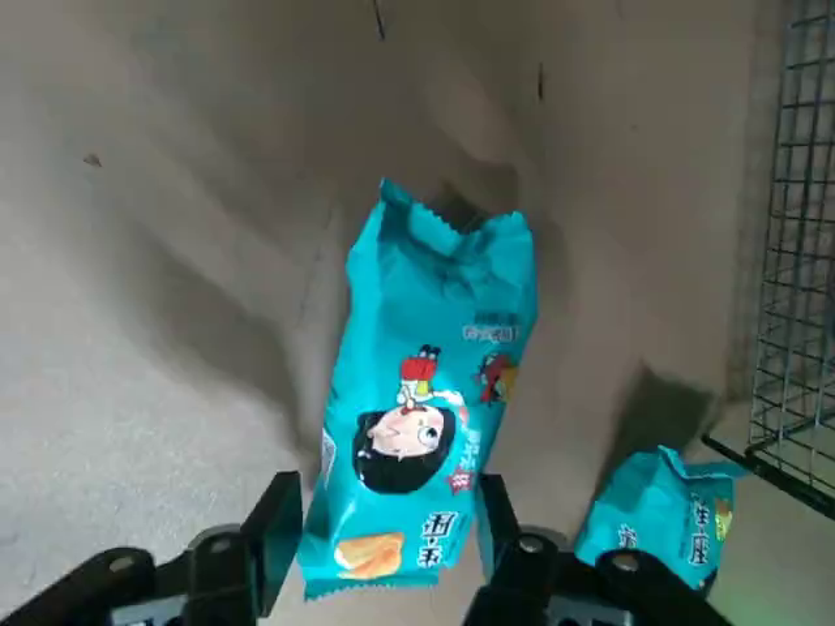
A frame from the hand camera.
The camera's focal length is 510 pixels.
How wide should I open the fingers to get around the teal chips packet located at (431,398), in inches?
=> Around 1.9 in, I'd say.
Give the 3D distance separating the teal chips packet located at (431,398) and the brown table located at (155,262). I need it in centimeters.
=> Straight line: 8.4 cm.
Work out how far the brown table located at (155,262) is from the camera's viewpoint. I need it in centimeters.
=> Approximately 13.9 cm.
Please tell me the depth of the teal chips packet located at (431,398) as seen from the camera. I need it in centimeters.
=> 13.3 cm from the camera.
